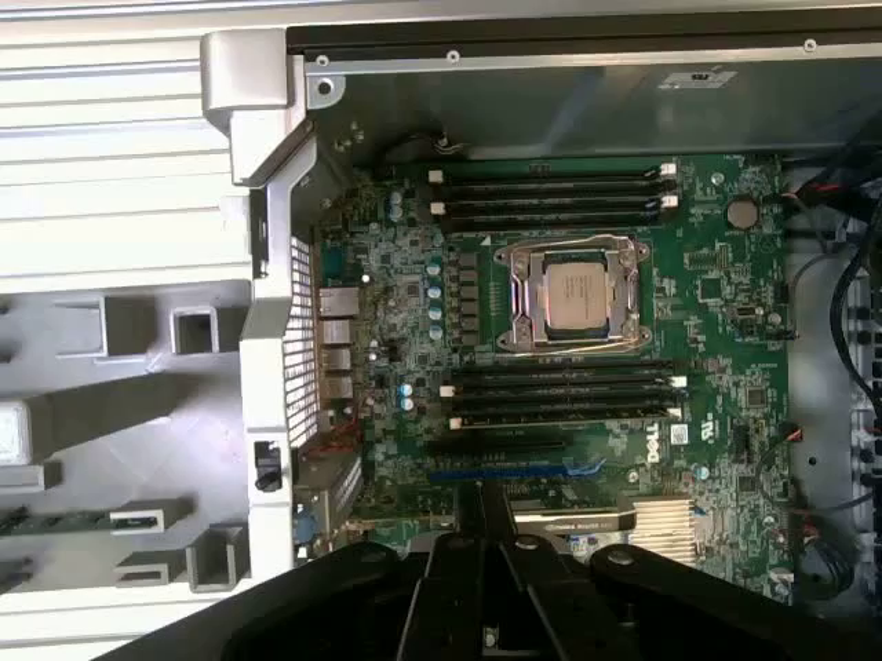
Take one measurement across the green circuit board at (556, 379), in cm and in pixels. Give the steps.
True size ≈ 28.5 cm
Opposite edges: (353, 381), (785, 377)
Apparent size = sqrt((785 - 353)^2 + (381 - 377)^2) = 432 px
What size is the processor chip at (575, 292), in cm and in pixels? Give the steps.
True size ≈ 4.3 cm
Opposite edges: (574, 262), (577, 329)
Apparent size = sqrt((577 - 574)^2 + (329 - 262)^2) = 67 px
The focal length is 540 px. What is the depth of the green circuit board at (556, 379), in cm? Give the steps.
Depth = focal length * true size / apparent size = 540 * 28.5 / 432 = 35.6 cm
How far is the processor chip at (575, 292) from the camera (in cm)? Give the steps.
Depth = focal length * true size / apparent size = 540 * 4.3 / 67 = 34.7 cm
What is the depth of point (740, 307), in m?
0.353
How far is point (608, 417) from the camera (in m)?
0.352
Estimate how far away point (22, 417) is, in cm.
23.4
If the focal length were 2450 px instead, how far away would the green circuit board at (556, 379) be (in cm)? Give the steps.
Depth = focal length * true size / apparent size = 2450 * 28.5 / 432 = 161.6 cm
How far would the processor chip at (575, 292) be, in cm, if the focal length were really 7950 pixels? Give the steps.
Depth = focal length * true size / apparent size = 7950 * 4.3 / 67 = 510.2 cm
